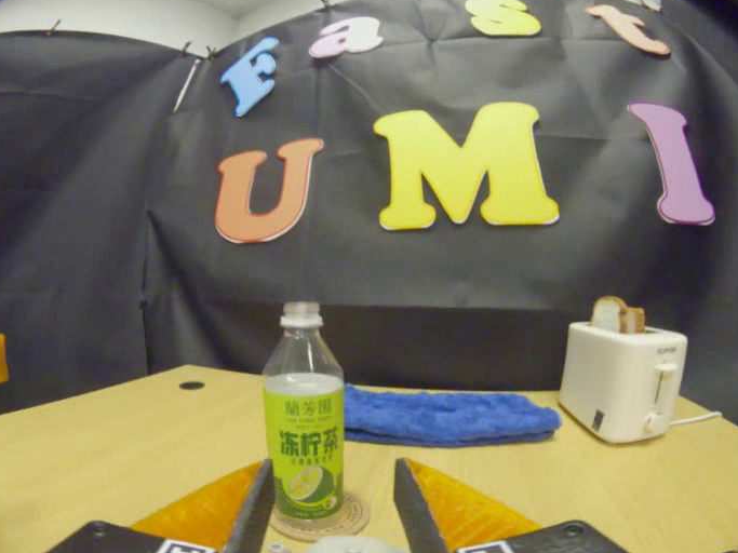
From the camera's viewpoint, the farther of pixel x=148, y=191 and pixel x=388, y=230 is pixel x=148, y=191.
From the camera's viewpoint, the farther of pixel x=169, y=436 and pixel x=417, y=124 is pixel x=417, y=124.
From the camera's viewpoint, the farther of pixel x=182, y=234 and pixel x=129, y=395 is pixel x=182, y=234.
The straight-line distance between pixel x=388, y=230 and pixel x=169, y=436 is sixty centimetres.
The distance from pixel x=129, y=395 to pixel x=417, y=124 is ninety-three centimetres.
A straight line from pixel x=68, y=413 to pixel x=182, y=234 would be sixty-eight centimetres long.
